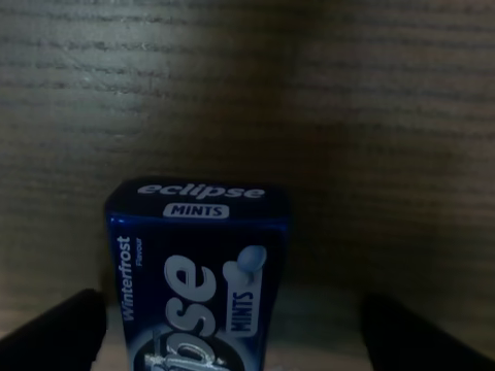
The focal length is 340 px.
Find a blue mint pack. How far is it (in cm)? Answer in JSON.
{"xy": [198, 231], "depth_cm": 6.5}
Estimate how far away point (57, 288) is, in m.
0.096
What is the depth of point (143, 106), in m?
0.078
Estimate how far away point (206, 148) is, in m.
0.080
